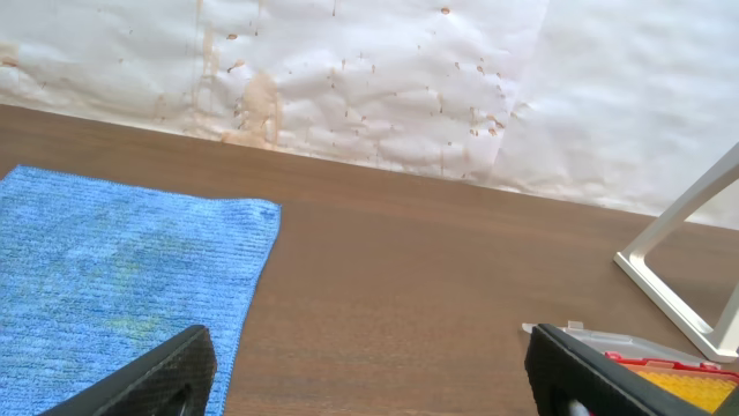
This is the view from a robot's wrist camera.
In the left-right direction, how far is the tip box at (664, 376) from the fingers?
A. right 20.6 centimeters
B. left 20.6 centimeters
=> A.
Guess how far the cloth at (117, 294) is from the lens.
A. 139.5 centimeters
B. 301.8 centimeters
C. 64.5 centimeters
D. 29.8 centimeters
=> D.
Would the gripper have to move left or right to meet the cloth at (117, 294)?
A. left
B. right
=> A.
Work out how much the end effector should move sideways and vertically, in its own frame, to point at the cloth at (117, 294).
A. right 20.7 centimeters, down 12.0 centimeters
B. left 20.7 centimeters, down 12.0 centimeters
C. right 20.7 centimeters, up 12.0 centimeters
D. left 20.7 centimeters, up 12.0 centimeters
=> B.
